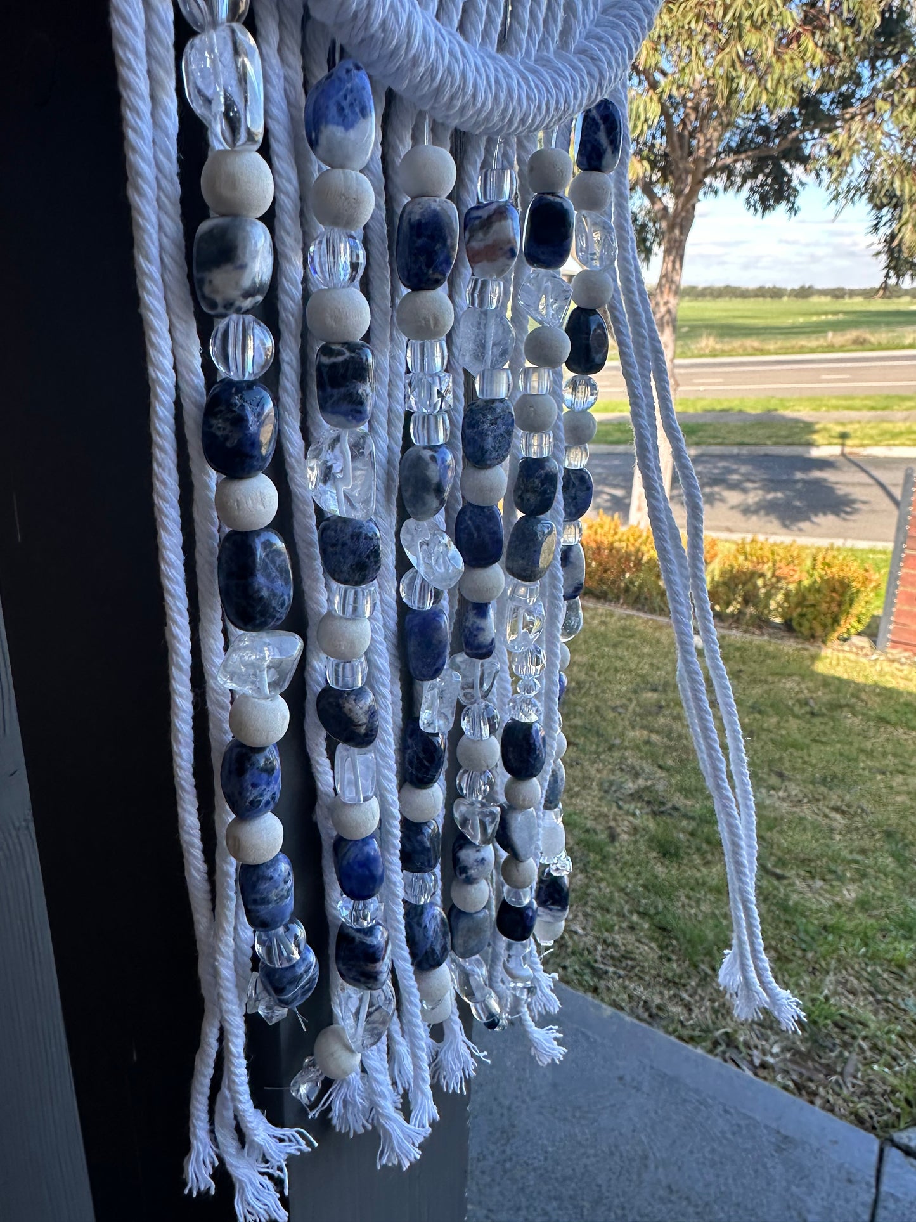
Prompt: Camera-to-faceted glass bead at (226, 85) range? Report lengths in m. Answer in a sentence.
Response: The faceted glass bead at (226, 85) lies at roughly 0.190 m from the camera.

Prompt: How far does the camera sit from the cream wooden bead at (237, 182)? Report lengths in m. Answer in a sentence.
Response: Measured from the camera, the cream wooden bead at (237, 182) is 0.193 m away.

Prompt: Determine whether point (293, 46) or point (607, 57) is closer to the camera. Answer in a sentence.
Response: Of the two, point (293, 46) and point (607, 57), the one nearest the camera is point (293, 46).

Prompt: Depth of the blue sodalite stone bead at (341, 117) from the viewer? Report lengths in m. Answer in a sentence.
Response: Seen from the camera, the blue sodalite stone bead at (341, 117) lies at a depth of 0.201 m.

